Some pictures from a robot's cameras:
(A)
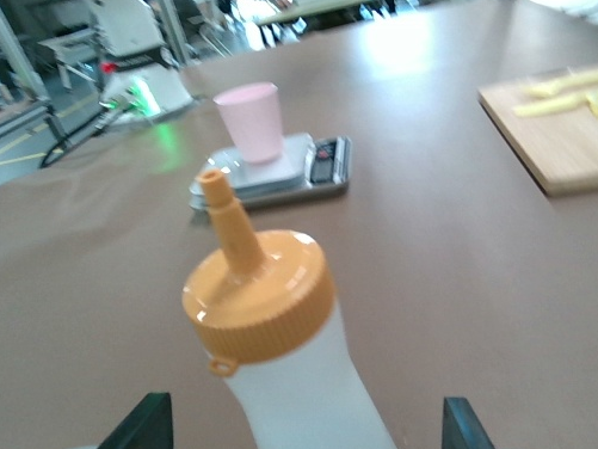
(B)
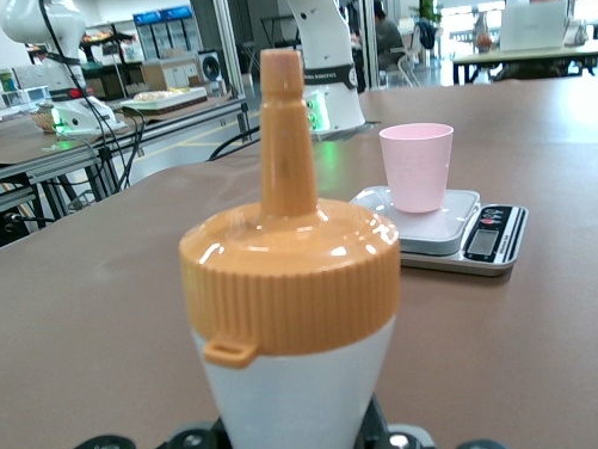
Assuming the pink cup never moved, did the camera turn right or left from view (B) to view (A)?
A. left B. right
B
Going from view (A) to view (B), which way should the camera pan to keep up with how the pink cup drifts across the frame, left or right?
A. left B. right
B
